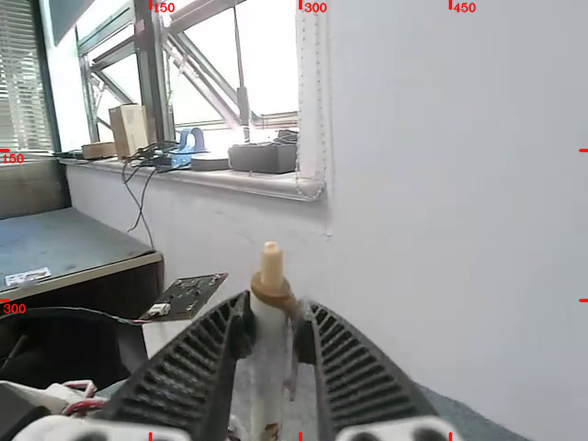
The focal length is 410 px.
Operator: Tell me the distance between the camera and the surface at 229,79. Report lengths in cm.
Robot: 106.9 centimeters
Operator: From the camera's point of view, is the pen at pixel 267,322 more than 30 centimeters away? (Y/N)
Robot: N
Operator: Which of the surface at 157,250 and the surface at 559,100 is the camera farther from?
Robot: the surface at 157,250
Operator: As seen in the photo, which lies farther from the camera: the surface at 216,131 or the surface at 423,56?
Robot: the surface at 216,131
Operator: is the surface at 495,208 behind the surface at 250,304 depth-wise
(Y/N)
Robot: Y
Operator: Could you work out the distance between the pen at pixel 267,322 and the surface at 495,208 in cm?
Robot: 42.0 centimeters
